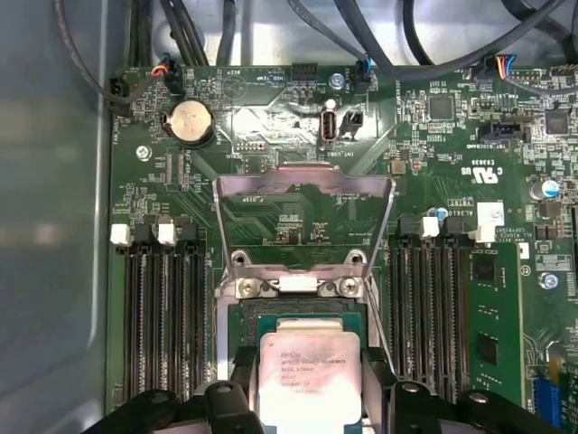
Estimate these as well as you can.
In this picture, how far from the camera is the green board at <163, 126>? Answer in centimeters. The camera is 16.9 centimeters from the green board at <163, 126>.
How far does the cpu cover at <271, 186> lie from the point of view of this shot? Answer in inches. Depth: 4.9 inches.
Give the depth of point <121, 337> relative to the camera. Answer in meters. It's 0.165 meters away.
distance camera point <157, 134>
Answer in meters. Point <157, 134> sits about 0.174 meters away.
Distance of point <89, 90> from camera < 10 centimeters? No
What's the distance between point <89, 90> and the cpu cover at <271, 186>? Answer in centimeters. approx 10.2 centimeters
